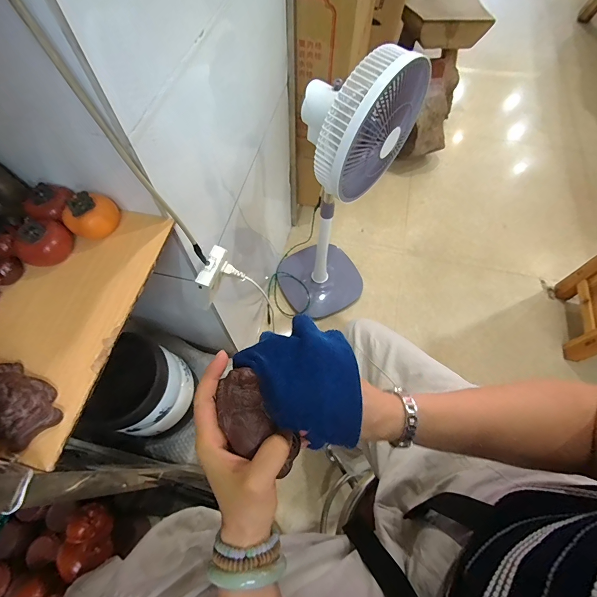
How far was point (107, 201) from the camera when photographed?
0.424m

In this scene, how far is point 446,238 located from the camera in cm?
136.3

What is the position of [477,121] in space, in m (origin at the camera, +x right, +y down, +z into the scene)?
(0.922, -0.912, 1.708)

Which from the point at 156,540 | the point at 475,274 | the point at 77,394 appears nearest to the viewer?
the point at 77,394

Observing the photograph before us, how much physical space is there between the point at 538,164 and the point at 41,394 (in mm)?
1984

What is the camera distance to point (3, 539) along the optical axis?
0.570 meters

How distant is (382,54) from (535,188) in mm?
1363

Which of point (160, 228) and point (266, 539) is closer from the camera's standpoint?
point (266, 539)

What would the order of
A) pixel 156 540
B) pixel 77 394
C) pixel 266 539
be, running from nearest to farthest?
pixel 266 539, pixel 77 394, pixel 156 540

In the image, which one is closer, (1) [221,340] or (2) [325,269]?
(1) [221,340]

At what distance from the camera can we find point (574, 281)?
3.889 ft

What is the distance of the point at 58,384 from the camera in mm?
355

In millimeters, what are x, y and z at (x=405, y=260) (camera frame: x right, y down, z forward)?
(426, -151, 1323)

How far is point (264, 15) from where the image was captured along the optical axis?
0.730m

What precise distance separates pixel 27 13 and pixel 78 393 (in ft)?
1.085

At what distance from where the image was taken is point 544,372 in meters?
1.101

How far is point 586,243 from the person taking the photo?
1375 mm

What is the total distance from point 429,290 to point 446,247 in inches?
8.25

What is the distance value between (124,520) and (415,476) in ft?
1.610

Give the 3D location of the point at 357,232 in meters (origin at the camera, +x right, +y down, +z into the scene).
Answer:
(0.247, -0.275, 1.379)

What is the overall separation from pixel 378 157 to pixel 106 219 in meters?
0.481

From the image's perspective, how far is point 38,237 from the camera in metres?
0.392

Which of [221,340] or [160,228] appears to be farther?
[221,340]
